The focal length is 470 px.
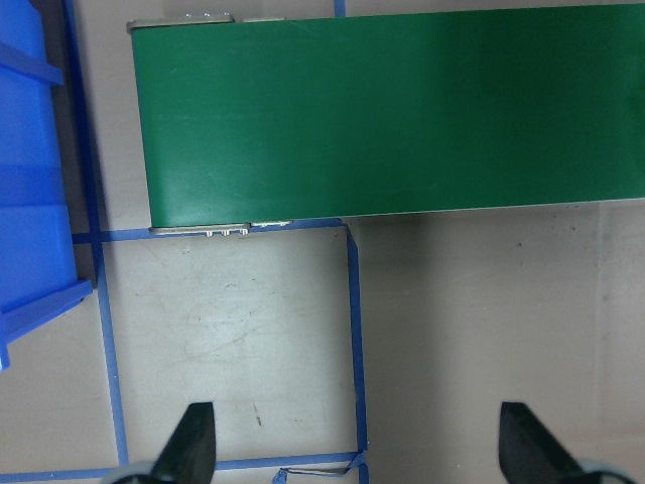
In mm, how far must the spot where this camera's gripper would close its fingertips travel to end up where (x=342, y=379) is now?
313

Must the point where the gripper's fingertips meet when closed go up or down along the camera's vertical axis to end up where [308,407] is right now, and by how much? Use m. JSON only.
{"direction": "down", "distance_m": 0.106}

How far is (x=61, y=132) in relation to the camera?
0.43 meters

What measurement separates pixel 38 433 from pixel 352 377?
31.7 centimetres

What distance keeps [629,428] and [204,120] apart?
51.1cm

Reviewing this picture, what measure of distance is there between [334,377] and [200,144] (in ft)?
0.84

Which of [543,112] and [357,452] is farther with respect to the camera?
[357,452]

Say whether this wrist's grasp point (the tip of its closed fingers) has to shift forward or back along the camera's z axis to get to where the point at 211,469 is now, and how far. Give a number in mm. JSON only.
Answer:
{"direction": "back", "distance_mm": 19}

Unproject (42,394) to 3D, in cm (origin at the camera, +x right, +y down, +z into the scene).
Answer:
(-27.8, 14.8, 45.8)

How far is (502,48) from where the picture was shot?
361mm

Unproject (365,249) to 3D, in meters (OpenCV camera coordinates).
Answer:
(0.039, 0.005, 0.447)

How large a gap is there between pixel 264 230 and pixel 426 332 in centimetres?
18.7

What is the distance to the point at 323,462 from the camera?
47.3 centimetres

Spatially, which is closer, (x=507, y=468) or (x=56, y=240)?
(x=507, y=468)

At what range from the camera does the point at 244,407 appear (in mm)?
465

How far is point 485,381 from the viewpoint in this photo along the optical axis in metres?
0.47

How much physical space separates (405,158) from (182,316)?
257 millimetres

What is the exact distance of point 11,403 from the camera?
459 mm

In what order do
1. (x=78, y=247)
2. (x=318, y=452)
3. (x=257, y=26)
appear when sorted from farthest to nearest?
(x=318, y=452) → (x=78, y=247) → (x=257, y=26)

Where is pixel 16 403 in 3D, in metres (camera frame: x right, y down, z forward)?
(-0.304, 0.158, 0.459)

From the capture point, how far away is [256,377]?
1.515 feet

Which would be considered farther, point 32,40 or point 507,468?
point 32,40

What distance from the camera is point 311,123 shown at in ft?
1.19

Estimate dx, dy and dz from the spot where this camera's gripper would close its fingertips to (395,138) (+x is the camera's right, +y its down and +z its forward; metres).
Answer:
(0.043, -0.140, 0.207)

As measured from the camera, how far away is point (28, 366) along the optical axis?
454 mm

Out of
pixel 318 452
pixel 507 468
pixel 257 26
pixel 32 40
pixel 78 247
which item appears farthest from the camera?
pixel 318 452

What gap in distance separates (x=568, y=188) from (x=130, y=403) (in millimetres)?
447
